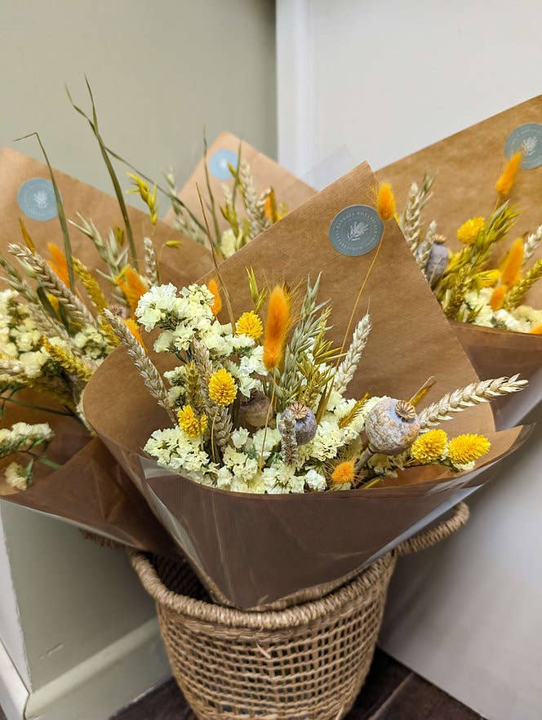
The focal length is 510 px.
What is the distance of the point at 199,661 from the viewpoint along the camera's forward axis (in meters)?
0.67

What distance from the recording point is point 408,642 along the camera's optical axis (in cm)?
100

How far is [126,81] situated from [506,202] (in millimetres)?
642

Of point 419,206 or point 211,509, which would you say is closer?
point 211,509

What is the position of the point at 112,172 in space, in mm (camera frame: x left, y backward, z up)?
(166, -538, 196)

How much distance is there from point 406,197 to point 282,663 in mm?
648

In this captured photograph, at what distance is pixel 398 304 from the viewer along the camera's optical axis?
0.57 meters

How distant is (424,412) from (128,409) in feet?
0.99

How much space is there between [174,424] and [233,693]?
39cm

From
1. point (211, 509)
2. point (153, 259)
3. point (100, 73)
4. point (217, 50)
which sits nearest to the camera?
point (211, 509)

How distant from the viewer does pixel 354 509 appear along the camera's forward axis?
18.2 inches

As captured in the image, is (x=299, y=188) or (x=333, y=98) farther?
(x=333, y=98)

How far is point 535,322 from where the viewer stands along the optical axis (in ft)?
2.18

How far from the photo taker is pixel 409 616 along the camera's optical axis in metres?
1.00

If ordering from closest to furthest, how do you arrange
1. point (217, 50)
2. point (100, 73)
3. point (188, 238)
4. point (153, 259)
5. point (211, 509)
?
point (211, 509)
point (153, 259)
point (188, 238)
point (100, 73)
point (217, 50)

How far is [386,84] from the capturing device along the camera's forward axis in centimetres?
93

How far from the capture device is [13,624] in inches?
33.0

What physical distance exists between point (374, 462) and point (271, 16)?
3.22ft

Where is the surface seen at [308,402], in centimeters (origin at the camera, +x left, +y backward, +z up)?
(-4, -51, -4)

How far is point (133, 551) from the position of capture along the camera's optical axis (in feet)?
2.39

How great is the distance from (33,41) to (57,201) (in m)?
0.38

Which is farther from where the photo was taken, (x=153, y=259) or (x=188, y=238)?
(x=188, y=238)

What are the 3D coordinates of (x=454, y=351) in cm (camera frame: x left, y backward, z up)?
(-20, -56, 1)
